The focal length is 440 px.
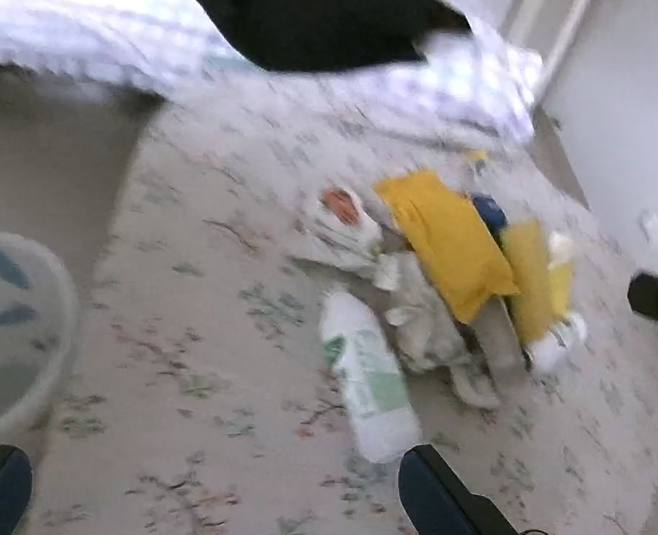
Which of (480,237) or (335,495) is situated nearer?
(335,495)

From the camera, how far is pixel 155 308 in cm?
26.3

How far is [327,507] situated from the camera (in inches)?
8.37

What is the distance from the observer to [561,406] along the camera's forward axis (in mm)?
335

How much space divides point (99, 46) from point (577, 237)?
732mm

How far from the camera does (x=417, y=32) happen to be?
47.8 centimetres

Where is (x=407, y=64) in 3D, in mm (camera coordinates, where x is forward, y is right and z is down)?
(484, 104, -239)

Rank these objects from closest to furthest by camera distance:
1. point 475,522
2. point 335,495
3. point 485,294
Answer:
1. point 475,522
2. point 335,495
3. point 485,294

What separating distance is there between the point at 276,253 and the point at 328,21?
32.4 cm

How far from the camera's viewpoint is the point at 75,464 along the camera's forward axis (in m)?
0.183

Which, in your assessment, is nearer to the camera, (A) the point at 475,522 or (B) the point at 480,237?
(A) the point at 475,522

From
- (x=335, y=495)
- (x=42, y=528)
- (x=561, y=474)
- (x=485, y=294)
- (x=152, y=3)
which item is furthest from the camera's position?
(x=152, y=3)

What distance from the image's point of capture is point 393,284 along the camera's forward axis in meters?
0.272

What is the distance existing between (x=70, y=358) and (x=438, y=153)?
0.444 meters

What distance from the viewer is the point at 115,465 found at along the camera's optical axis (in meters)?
0.189

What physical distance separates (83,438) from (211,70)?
0.494 meters

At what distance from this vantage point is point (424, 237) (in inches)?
11.03

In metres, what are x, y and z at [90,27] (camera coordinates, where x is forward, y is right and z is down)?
(0.531, -0.330, -0.382)

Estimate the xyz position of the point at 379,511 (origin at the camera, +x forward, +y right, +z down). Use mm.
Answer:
(221, 35, 133)

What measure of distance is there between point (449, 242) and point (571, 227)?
389 mm

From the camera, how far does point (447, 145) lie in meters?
0.509

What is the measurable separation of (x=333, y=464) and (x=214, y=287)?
13.7cm

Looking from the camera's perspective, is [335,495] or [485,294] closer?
[335,495]
